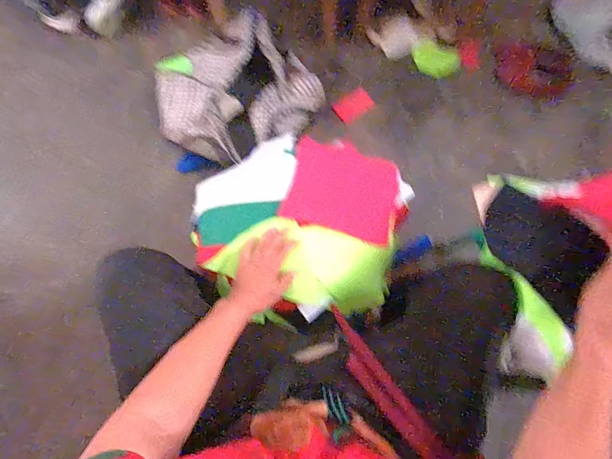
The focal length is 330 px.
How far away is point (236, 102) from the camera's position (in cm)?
103.4

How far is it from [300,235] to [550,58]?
1053mm

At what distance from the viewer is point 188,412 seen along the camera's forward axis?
39.6 cm

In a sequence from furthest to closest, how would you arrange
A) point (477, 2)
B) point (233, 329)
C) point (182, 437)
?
point (477, 2) → point (233, 329) → point (182, 437)

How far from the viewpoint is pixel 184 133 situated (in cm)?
99.4

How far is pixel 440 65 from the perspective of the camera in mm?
1184

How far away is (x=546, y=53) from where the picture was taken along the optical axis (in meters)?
1.049

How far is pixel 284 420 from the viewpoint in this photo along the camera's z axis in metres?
0.390

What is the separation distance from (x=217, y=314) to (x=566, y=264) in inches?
19.23

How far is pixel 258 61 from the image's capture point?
3.434 feet

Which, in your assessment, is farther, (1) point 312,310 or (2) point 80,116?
(2) point 80,116

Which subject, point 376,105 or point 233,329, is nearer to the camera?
point 233,329

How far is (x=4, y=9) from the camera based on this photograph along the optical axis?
4.059 feet

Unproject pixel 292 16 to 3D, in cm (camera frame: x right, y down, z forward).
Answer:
(-4.0, -63.8, 102.0)

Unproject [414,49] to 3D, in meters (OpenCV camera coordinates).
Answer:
(0.382, -0.633, 1.185)

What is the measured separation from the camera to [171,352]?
1.440ft

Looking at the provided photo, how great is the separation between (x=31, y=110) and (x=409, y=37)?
126.6 cm

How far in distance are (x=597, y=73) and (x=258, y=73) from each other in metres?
1.013

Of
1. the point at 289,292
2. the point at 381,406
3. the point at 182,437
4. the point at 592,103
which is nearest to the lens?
the point at 182,437

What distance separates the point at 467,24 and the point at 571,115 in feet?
1.487

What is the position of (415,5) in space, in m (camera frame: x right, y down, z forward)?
(0.374, -0.764, 1.153)

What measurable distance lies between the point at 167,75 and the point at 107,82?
0.332 m
